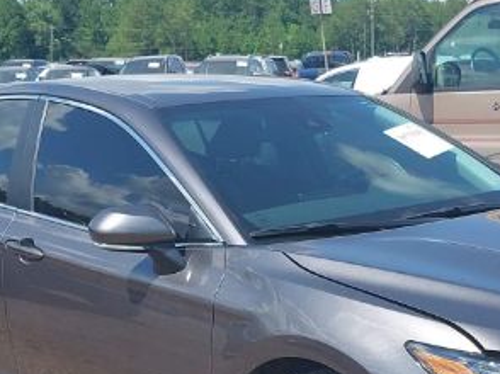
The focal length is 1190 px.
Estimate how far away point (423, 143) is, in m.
5.13
